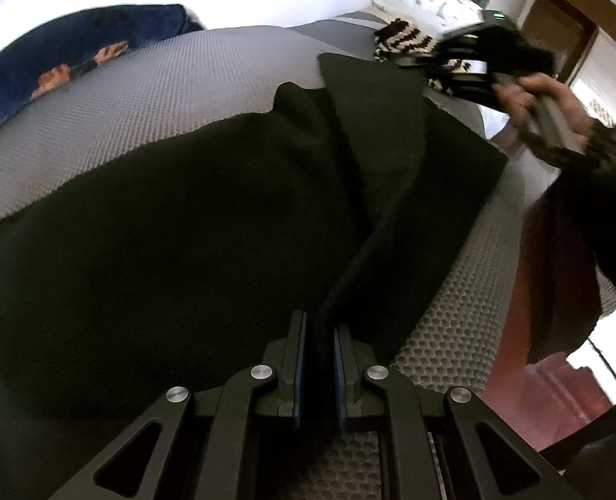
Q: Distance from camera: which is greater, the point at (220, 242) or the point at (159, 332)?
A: The point at (220, 242)
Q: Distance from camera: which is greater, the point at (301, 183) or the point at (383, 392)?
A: The point at (301, 183)
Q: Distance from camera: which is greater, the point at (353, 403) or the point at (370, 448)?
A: The point at (370, 448)
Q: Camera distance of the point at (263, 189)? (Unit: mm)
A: 163 millimetres
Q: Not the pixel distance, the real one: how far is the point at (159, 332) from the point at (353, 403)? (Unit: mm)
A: 90 millimetres
